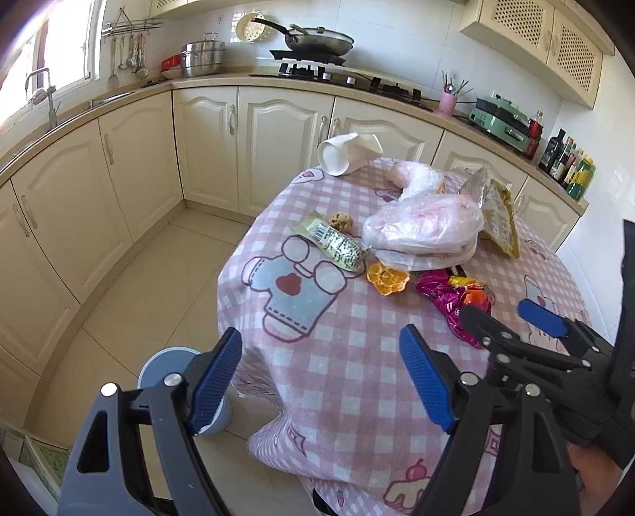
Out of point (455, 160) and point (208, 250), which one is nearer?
point (455, 160)

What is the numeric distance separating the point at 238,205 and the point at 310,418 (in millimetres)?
1250

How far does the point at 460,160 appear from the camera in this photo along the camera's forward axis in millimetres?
754

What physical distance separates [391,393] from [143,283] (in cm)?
120.1

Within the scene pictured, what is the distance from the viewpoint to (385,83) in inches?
35.29

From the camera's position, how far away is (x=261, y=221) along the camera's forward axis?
0.251 m

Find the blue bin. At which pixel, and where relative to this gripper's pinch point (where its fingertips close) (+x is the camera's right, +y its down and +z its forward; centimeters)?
[166, 363], offset (-43.3, 24.4, 42.4)

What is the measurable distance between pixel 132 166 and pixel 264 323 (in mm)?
1153

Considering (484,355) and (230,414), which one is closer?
(484,355)

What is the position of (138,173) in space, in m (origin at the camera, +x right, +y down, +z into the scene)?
(-0.860, -0.436, 0.862)

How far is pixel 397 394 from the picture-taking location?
14.2cm

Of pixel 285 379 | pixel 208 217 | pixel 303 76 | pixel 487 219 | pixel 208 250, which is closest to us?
pixel 285 379

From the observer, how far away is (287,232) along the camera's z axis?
0.771 ft

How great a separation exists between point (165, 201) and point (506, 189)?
1459mm

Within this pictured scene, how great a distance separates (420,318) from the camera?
0.190 meters

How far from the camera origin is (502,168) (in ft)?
2.298

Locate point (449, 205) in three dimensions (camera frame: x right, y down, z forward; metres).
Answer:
(0.110, -0.051, 0.182)

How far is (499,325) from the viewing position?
0.118 metres
